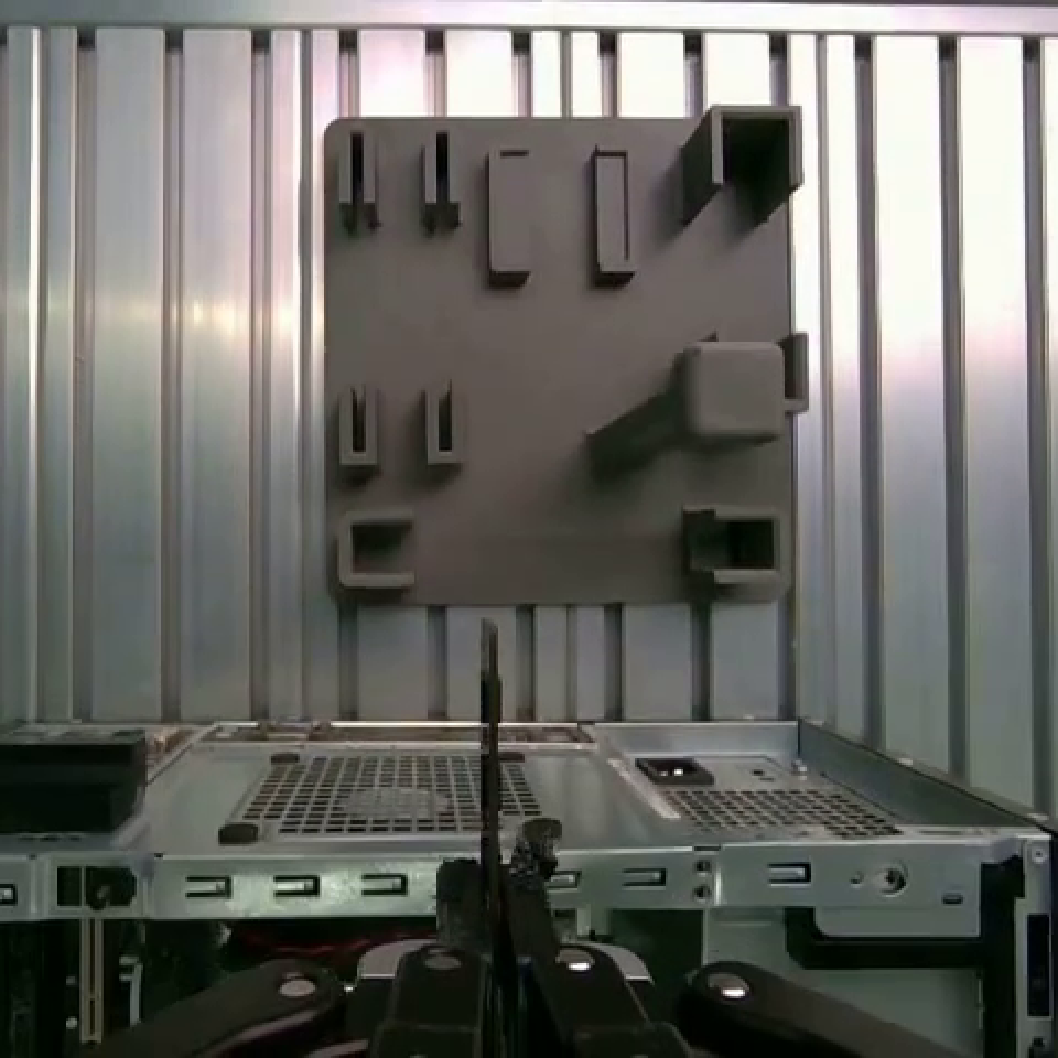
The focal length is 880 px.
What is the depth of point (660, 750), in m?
0.376
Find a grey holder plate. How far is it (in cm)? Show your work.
Location: (565, 358)
Edge pixels: (561, 121), (566, 602)
Apparent size = sqrt((566 - 561)^2 + (602 - 121)^2) = 481 px
Real size ≈ 21.4 cm
Distance from the camera = focal length * real size / apparent size = 880 * 21.4 / 481 = 39.2 cm
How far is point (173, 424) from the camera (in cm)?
38.7
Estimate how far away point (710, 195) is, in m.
0.361
